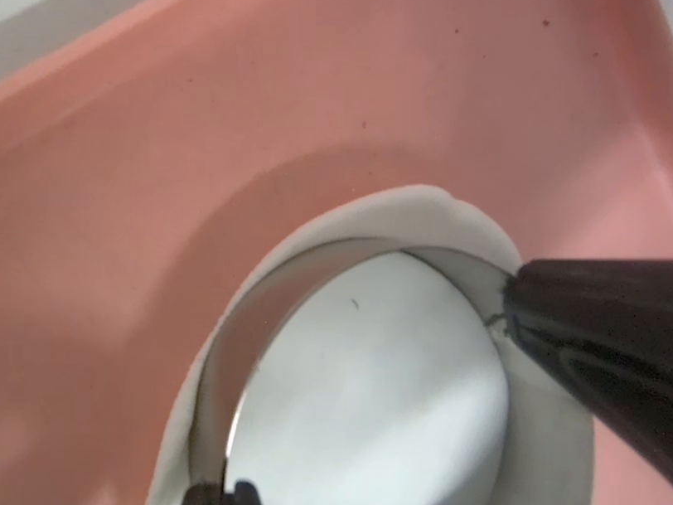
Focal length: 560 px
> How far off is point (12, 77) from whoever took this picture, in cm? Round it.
Approx. 9 cm.
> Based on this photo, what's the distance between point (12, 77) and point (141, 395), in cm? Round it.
Approx. 6 cm.
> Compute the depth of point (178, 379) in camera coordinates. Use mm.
Approx. 113 mm.
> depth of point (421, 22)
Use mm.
Approx. 131 mm.
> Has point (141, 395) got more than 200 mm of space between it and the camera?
No.
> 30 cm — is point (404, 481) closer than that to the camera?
Yes.
